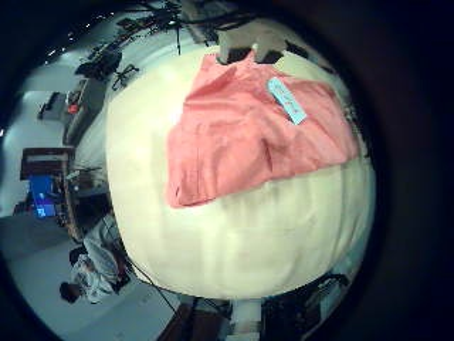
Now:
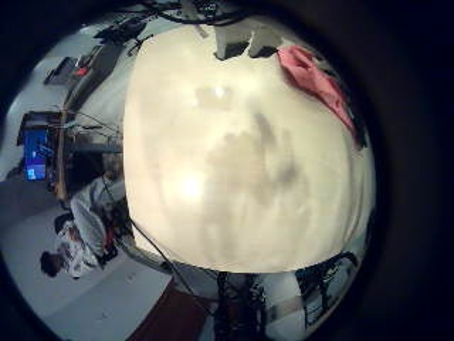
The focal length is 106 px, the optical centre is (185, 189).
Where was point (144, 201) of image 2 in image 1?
[135, 252]
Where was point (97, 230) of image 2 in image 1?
[109, 262]
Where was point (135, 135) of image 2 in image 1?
[121, 211]
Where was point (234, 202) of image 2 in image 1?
[183, 258]
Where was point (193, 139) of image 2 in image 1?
[152, 222]
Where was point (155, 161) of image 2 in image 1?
[135, 231]
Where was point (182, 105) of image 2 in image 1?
[141, 197]
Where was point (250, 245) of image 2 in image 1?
[202, 282]
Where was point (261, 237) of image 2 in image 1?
[208, 279]
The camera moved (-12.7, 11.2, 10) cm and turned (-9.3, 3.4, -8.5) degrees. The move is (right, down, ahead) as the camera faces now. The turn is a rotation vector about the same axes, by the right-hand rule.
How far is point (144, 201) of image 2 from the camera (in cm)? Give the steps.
Match in image 1: (135, 252)
Lens distortion: too large to triangulate
Depth ≈ 23.6 cm
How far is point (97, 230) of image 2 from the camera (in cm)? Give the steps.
Match in image 1: (109, 262)
Lens distortion: too large to triangulate
Depth ≈ 70.6 cm
